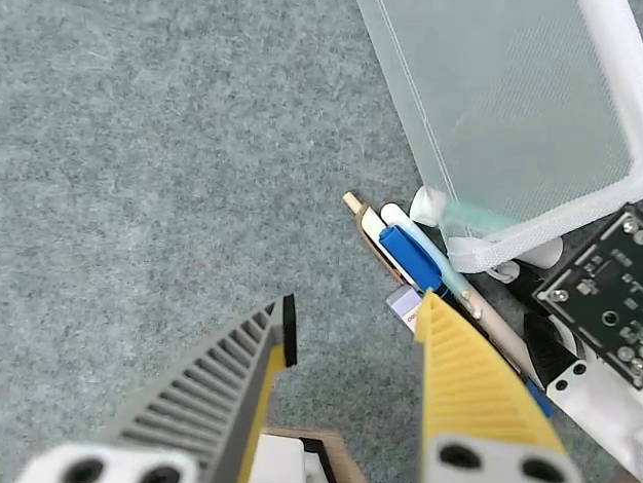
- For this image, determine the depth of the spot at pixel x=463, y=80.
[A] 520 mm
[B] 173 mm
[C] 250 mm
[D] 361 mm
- [C]
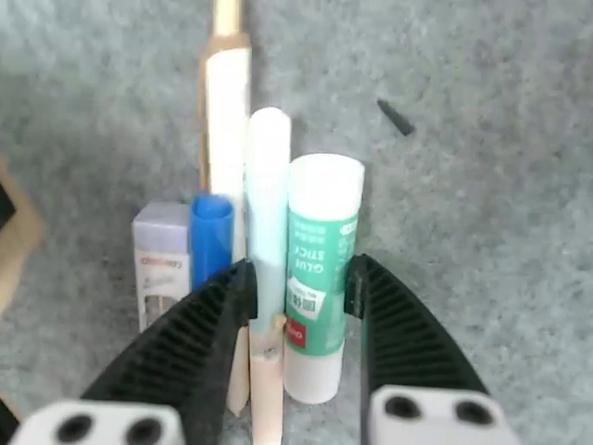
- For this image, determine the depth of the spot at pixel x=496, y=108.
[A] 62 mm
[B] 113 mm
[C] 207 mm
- [B]
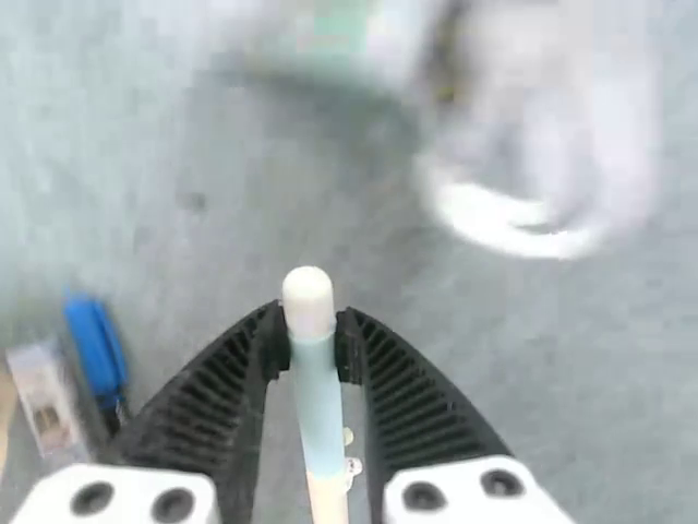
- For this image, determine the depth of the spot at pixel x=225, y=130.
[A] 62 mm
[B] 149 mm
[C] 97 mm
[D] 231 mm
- [D]
